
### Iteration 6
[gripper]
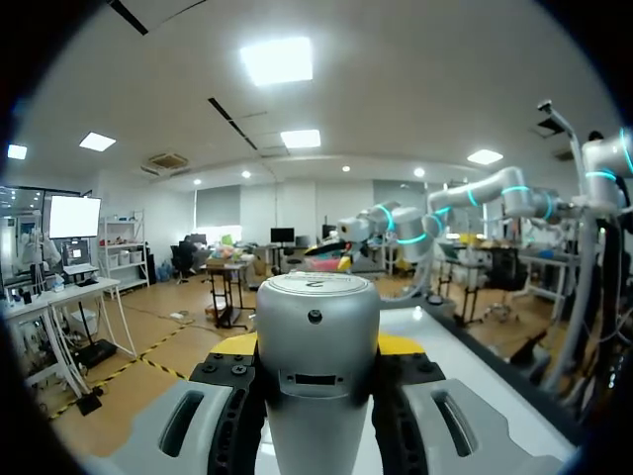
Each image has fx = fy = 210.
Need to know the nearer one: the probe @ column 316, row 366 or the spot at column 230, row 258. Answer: The probe @ column 316, row 366

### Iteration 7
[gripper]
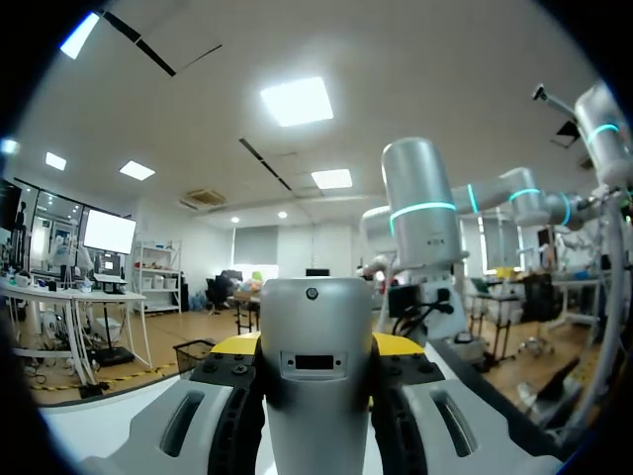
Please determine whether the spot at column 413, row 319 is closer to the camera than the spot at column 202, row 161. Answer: Yep

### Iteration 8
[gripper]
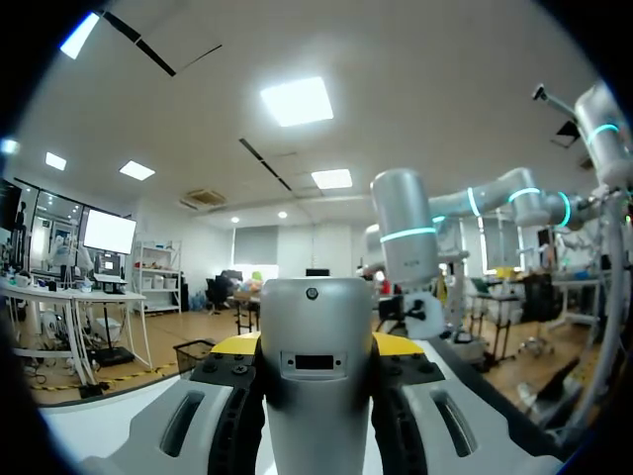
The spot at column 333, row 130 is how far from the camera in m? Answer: Around 2.22 meters

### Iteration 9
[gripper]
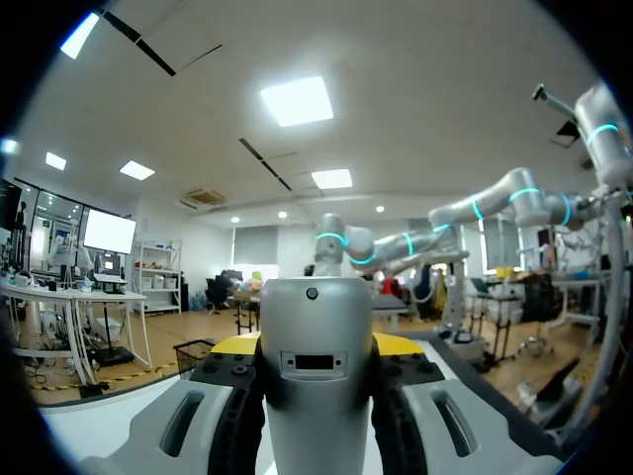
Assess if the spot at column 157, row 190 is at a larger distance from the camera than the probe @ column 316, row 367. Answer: Yep
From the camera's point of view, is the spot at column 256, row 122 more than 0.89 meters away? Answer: Yep
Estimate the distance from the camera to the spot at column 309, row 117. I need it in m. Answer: Around 1.90 meters
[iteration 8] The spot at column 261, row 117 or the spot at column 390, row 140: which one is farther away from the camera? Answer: The spot at column 390, row 140
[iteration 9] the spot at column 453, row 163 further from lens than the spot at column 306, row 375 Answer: Yep
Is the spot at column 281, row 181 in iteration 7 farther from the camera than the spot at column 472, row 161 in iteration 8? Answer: Yep
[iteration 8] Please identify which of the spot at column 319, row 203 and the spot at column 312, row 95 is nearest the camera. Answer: The spot at column 312, row 95
